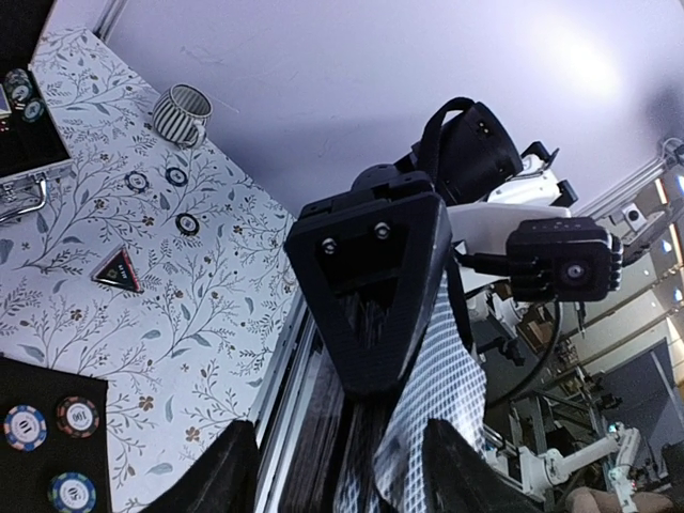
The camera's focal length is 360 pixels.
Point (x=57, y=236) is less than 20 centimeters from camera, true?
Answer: nope
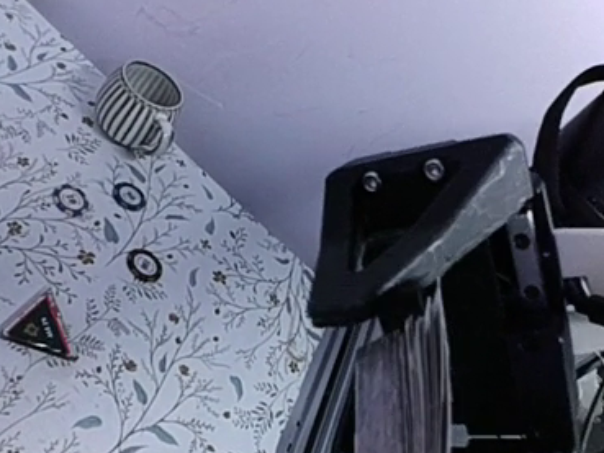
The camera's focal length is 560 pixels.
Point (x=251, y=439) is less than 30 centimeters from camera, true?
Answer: nope
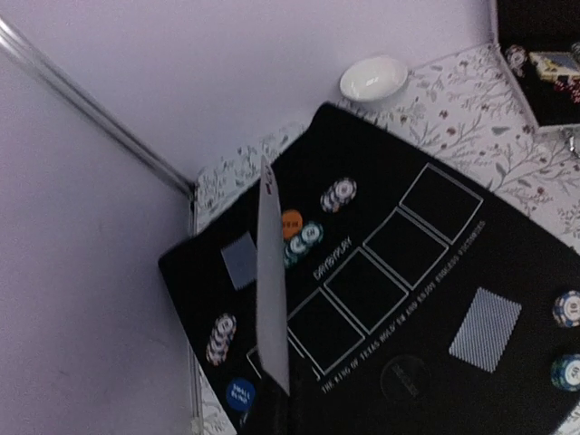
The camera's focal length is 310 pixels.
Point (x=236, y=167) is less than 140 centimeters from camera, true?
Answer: yep
